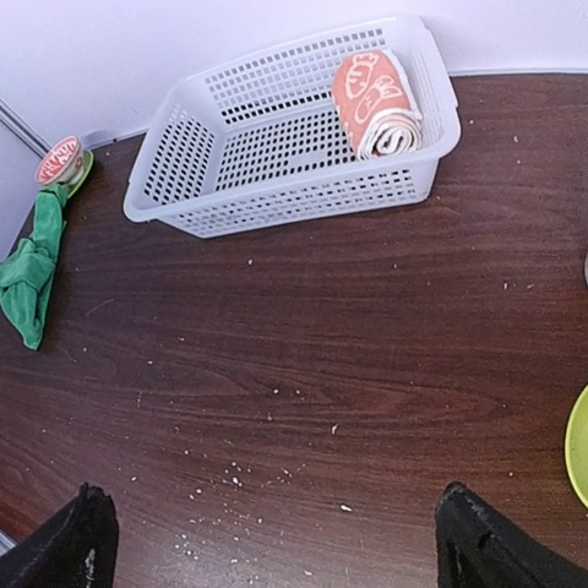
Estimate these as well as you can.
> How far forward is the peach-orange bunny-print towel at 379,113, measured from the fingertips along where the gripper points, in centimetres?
About 36.4 cm, forward only.
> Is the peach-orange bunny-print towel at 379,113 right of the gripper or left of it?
Right, as far as I can tell.
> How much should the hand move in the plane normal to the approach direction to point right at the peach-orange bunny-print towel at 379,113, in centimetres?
Move 11.1 cm to the right and 9.8 cm up.
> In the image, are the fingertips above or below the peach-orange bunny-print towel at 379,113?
In the image, the fingertips are below the peach-orange bunny-print towel at 379,113.
